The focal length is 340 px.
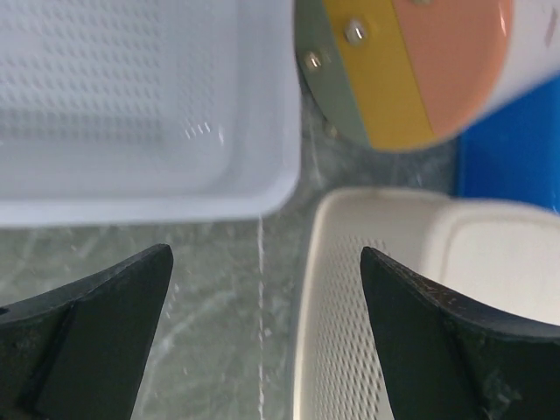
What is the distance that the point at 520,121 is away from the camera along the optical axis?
1.563ft

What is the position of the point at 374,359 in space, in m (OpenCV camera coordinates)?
(0.086, 0.134, 0.310)

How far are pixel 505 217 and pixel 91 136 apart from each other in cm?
39.9

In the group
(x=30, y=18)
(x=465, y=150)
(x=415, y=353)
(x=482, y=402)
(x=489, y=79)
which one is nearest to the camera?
(x=482, y=402)

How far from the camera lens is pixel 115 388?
0.099 meters

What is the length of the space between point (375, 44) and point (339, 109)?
0.297ft

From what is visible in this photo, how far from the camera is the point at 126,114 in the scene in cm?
34.8

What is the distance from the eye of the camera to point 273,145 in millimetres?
271

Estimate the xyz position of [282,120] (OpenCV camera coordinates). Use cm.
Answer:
(0.2, -7.2, 26.7)

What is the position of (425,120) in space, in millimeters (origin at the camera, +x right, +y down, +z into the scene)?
(125, -78, 291)

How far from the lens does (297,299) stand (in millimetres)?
443

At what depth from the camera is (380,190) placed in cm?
48.9

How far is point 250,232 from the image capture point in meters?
0.413

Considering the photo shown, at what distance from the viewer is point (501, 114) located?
19.48 inches

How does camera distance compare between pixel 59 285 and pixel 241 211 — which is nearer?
pixel 241 211

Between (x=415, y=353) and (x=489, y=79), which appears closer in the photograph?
(x=415, y=353)

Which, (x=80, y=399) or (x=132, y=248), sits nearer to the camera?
(x=80, y=399)

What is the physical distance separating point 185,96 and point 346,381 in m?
0.342

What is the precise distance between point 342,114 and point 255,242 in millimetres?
179

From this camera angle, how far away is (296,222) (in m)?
0.437

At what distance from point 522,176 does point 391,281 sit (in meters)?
0.474

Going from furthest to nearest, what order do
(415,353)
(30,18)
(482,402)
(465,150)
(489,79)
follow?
(465,150) > (30,18) > (489,79) > (415,353) > (482,402)
